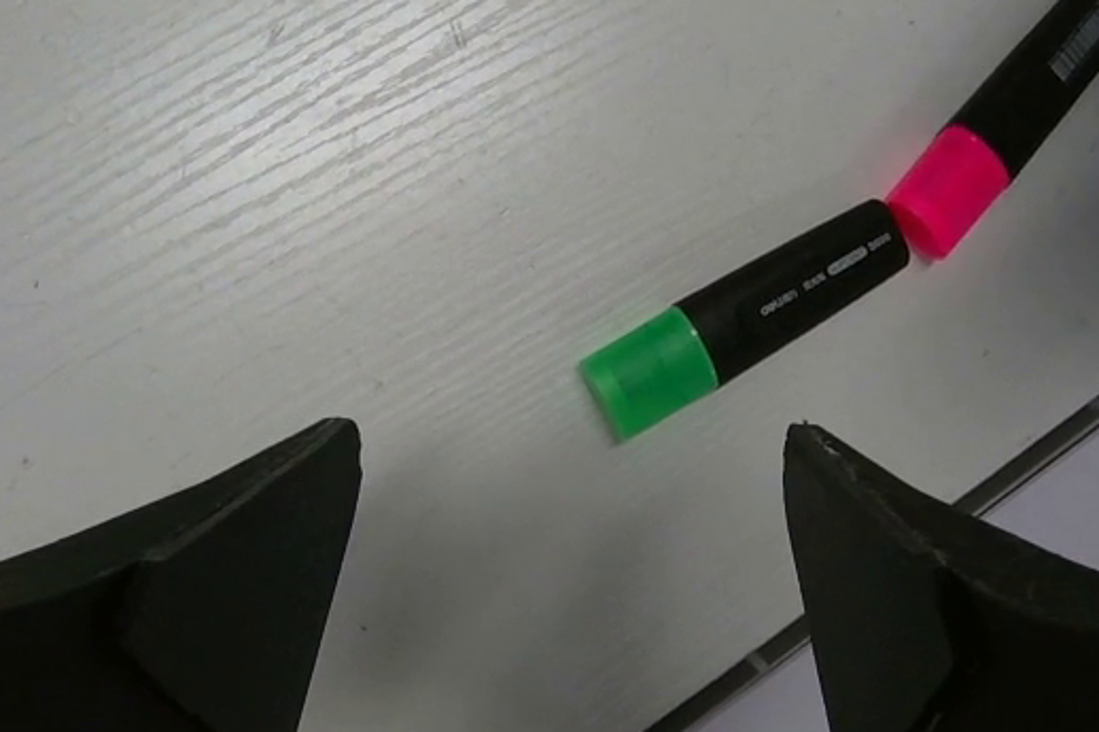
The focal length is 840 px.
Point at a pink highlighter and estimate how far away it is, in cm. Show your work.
Location: (998, 132)
Opposite edges: (981, 89), (1042, 141)
Size in the image = sqrt((1042 - 981)^2 + (141 - 89)^2) = 80 px
Physical size: about 2.6 cm
Distance from the camera = focal length * physical size / size in the image = 840 * 2.6 / 80 = 27.3 cm
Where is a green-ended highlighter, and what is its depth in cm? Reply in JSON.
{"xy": [752, 312], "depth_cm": 23.7}
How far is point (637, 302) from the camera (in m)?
0.245
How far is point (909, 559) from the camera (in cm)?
8.7
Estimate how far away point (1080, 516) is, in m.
0.283
